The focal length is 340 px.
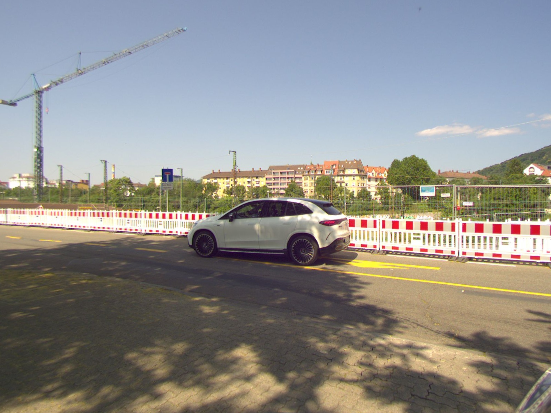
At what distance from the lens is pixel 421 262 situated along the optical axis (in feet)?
29.6

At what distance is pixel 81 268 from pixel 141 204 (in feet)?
170

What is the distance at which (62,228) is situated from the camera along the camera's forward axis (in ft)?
67.2

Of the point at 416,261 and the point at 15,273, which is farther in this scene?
the point at 416,261

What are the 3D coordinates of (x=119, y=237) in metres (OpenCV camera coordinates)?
(-6.68, 1.30, 14.84)

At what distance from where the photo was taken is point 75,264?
9216 mm

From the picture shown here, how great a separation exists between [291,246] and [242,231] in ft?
4.78

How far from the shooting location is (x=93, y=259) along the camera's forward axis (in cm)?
980

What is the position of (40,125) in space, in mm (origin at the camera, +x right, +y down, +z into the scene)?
(-51000, -17087, 75187)

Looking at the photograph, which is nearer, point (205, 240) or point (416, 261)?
point (416, 261)

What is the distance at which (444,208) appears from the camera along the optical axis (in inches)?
1111

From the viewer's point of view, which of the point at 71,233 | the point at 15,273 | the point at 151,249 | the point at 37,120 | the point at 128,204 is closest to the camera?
the point at 15,273

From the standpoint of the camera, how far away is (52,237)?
15362mm

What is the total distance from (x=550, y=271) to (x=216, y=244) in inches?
324

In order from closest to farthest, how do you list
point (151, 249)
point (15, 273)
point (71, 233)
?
1. point (15, 273)
2. point (151, 249)
3. point (71, 233)

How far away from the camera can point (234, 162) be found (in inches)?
2392

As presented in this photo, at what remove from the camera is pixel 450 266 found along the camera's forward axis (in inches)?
332

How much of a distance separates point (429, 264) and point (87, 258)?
9449 millimetres

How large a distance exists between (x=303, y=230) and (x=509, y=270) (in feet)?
16.2

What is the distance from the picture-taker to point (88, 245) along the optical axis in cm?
1258

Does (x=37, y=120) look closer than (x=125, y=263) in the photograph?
No

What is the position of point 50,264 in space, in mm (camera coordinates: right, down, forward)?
(-5949, 1465, 9194)

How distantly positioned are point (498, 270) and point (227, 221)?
22.8ft
